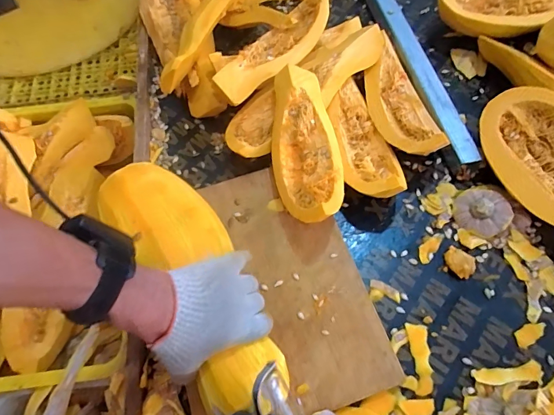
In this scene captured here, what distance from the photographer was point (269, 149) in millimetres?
652

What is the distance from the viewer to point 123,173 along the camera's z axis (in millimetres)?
502

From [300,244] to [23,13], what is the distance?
2.750ft

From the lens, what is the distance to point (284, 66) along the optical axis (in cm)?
68.9

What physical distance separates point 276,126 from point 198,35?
0.237 m

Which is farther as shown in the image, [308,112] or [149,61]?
[149,61]

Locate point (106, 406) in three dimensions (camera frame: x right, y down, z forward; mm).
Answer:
(-249, 290, 561)

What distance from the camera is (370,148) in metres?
0.652

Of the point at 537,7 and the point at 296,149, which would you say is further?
the point at 537,7

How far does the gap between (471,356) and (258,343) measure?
12.21 inches

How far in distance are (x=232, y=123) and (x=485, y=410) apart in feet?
1.867

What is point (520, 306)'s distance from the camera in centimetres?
56.0

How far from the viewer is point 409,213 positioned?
0.635 meters

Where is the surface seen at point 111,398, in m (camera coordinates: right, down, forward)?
(-0.240, 0.277, 0.557)

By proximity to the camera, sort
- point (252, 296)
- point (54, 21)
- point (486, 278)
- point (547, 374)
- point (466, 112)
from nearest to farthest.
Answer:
point (252, 296), point (547, 374), point (486, 278), point (466, 112), point (54, 21)

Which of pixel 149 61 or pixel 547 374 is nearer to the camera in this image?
pixel 547 374

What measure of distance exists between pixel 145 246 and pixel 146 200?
6.4 centimetres

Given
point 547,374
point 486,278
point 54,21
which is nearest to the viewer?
point 547,374

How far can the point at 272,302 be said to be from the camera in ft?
1.821

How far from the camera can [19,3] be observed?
0.919m

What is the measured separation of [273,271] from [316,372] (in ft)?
0.495

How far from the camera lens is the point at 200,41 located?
27.86 inches

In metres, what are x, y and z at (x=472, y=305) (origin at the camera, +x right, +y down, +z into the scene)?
(0.286, 0.144, 0.564)
